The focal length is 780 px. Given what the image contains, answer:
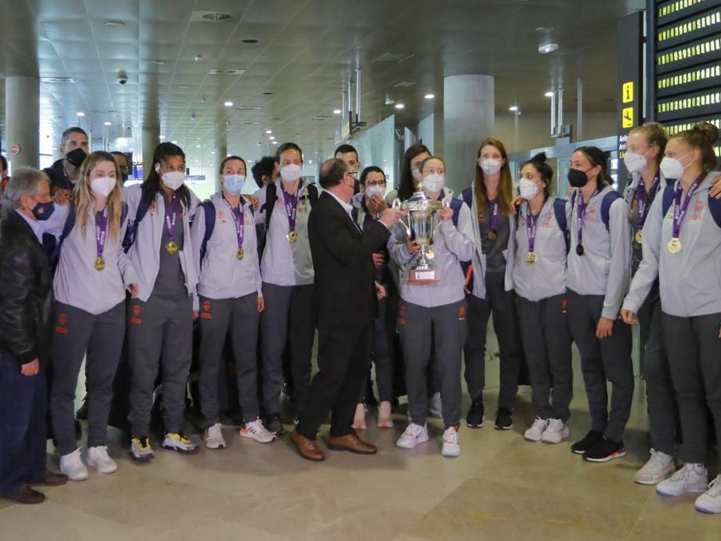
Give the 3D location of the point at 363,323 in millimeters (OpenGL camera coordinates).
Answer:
(17, -308, -4579)

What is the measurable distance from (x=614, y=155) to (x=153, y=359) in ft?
33.4

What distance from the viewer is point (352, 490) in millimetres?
4166

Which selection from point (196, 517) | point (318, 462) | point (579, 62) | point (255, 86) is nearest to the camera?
point (196, 517)

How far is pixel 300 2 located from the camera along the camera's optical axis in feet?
29.5

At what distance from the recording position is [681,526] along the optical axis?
3.66 meters

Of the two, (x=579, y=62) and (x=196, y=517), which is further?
(x=579, y=62)

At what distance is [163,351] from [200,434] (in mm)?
768

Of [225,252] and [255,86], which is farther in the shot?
[255,86]

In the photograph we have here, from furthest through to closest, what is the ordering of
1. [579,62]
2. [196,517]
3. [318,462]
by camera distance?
[579,62] > [318,462] > [196,517]

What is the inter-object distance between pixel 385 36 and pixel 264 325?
685 cm

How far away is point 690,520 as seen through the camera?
372 cm

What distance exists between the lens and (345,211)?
178 inches

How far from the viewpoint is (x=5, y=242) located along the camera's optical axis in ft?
12.7

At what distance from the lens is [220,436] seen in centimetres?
497

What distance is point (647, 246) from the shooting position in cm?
419

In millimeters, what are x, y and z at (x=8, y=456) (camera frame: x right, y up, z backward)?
(-1771, -935, -3988)

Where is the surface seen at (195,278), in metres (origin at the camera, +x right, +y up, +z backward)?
(-0.99, -0.05, -4.71)

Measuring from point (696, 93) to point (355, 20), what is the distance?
213 inches

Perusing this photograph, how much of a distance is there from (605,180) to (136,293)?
113 inches

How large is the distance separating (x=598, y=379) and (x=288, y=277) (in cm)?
205

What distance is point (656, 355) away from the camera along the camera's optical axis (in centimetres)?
421

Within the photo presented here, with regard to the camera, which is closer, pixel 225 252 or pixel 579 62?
pixel 225 252
